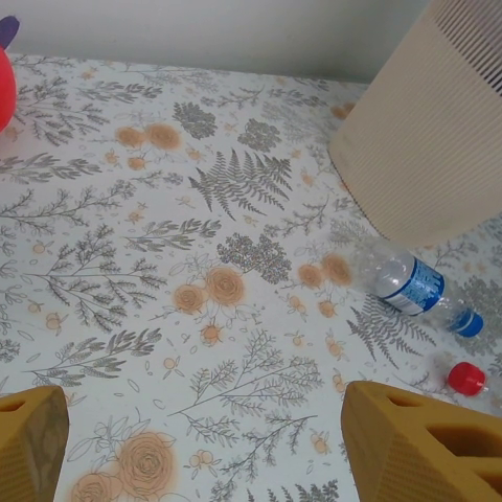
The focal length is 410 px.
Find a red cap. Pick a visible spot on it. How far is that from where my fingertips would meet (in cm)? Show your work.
Where the fingertips would meet: pixel (204, 404), depth ~ 9.3 cm
Red cap: pixel (466, 379), depth ~ 41.0 cm
Forward = object depth - fingertip depth = 41.0 - 9.3 = 31.7 cm
Right of the fingertips ~ 27.1 cm
Down from the fingertips ~ 9.4 cm
Total distance = sqrt(forward**2 + right**2 + down**2) = sqrt(31.7**2 + 27.1**2 + 9.4**2) = 42.8 cm
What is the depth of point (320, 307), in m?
0.431
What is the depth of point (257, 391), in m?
0.359
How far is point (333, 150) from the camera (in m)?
0.568
